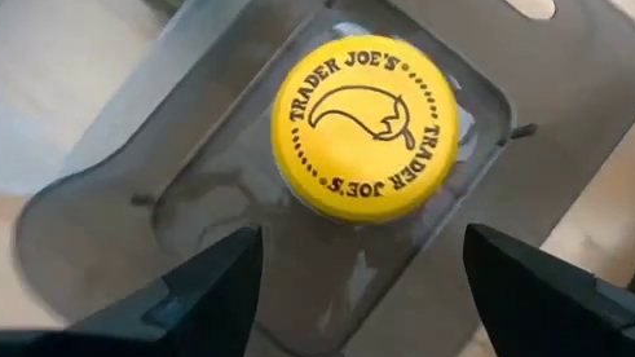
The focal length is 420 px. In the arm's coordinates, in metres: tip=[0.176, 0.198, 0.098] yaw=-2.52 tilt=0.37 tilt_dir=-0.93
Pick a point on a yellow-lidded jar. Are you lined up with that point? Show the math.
Yellow-lidded jar: at (364, 128)
Spot straight below the gripper: (354, 206)
Gap right in the picture ~ -0.002 m
Gap up in the picture ~ 0.028 m
Picture right, in the arm's axes = (cos(yaw), sin(yaw)) = (cos(-2.52), sin(-2.52)) = (-0.813, -0.582)
Picture up, in the arm's axes = (-sin(yaw), cos(yaw)) = (0.582, -0.813)
Move = gap right * picture right + gap up * picture up = -0.002 * (-0.813, -0.582) + 0.028 * (0.582, -0.813) = (0.018, -0.022) m
New position = tip + move = (0.176, 0.198) + (0.018, -0.022) = (0.194, 0.176) m
Distance to move = sqrt(0.018**2 + (-0.022)**2) = 0.028 m
Lined up (within 0.02 m)? 0.028 >= 0.02, so no
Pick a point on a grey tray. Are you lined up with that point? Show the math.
Grey tray: at (565, 53)
Spot straight below the gripper: (354, 206)
Gap right in the picture ~ 0.118 m
Gap up in the picture ~ 0.084 m
Picture right, in the arm's axes = (cos(yaw), sin(yaw)) = (cos(-2.52), sin(-2.52)) = (-0.813, -0.582)
Picture up, in the arm's axes = (-sin(yaw), cos(yaw)) = (0.582, -0.813)
Move = gap right * picture right + gap up * picture up = 0.118 * (-0.813, -0.582) + 0.084 * (0.582, -0.813) = (-0.047, -0.137) m
New position = tip + move = (0.176, 0.198) + (-0.047, -0.137) = (0.129, 0.061) m
Distance to move = sqrt((-0.047)**2 + (-0.137)**2) = 0.145 m
Lined up (within 0.02 m)? 0.145 >= 0.02, so no
